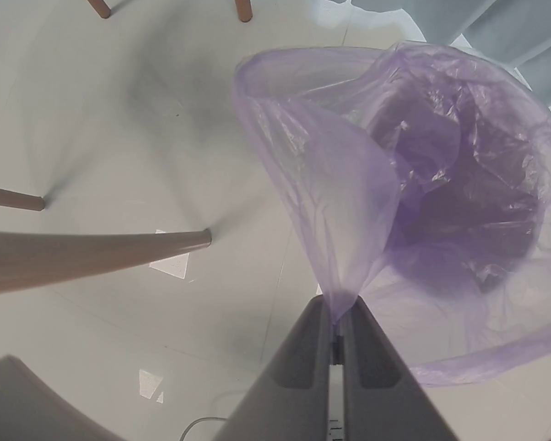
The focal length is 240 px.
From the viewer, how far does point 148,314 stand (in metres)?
0.415

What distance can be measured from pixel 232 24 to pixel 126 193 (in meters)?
0.377

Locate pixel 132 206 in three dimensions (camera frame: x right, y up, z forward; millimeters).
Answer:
(-255, 16, 402)

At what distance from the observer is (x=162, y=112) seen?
0.390m

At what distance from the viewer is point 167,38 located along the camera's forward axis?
378 mm

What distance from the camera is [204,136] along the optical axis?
0.392m

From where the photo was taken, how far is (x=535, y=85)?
31.1 centimetres

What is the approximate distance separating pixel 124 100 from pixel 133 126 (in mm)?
61

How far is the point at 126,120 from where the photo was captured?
0.392m

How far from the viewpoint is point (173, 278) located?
0.410 m

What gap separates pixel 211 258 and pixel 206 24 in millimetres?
446

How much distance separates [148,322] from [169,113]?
14.67 inches

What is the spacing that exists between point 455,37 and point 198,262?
62.9cm

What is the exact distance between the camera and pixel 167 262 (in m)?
0.409

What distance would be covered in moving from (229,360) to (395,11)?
2.673 ft

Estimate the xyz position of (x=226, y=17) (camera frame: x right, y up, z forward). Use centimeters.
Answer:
(-12.2, 39.4, 37.3)

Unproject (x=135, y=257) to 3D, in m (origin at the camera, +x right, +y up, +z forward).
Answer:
(-0.114, -0.033, 0.187)

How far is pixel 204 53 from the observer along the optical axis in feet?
1.247

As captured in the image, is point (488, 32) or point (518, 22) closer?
point (518, 22)
